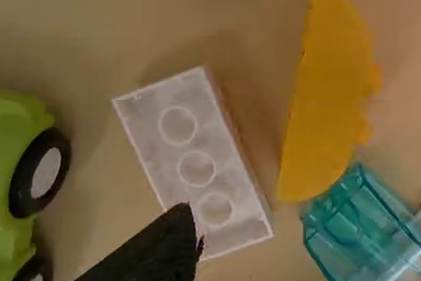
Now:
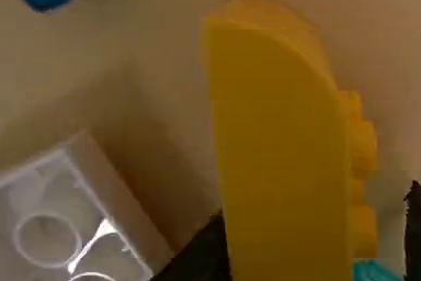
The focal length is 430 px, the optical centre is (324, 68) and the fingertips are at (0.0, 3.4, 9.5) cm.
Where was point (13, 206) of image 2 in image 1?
[160, 102]
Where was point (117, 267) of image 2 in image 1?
[216, 147]
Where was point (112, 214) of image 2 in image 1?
[220, 112]
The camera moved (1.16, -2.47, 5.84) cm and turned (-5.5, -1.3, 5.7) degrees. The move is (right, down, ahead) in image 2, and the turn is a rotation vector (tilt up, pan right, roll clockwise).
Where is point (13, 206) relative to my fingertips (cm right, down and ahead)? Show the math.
In image 1: (160, 102)
Lens distortion: small
Corrected for the turn = (160, 102) rotated by (5.5, 1.3, -5.7) degrees = (174, 76)
Disparity in x = 174 - 13 = 161 px
Pixels from centre = 174 - 324 = -150 px
Depth = (focal length × move right - pixels from centre × move ahead) / disparity = (430 × 1.16 - (-150) × 5.84) / 161 = (498.8 - (-876)) / 161 = 1374.8 / 161 = 8.5 cm
Right of the camera = (x - centre x) × depth / focal length = (13 - 324) × 8.5 / 430 = -6.1 cm
Down from the camera = (y - centre y) × depth / focal length = (206 - 68) × 8.5 / 430 = 2.7 cm
Offset = (right, down, depth) - fingertips = (-6.1, 2.7, 8.5) - (0.0, 3.4, 9.5) = (-6.1, -0.7, -1.0) cm
Between the fingers? no
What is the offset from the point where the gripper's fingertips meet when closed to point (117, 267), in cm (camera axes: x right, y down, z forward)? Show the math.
In image 1: (216, 147)
Lens distortion: small
Corrected for the turn = (216, 147) rotated by (5.5, 1.3, -5.7) degrees = (234, 114)
Disparity in y = 114 - 267 = -153 px
Pixels from centre = 114 - 68 = 46 px
Depth = (focal length × move down - pixels from centre × move ahead) / disparity = (430 × (-2.47) - 46 × 5.84) / (-153) = (-1062.1 - 268.64) / (-153) = -1330.74 / (-153) = 8.7 cm
Right of the camera = (x - centre x) × depth / focal length = (117 - 324) × 8.7 / 430 = -4.2 cm
Down from the camera = (y - centre y) × depth / focal length = (267 - 68) × 8.7 / 430 = 4.0 cm
Offset = (right, down, depth) - fingertips = (-4.2, 4.0, 8.7) - (0.0, 3.4, 9.5) = (-4.2, 0.6, -0.8) cm
Between the fingers? maybe
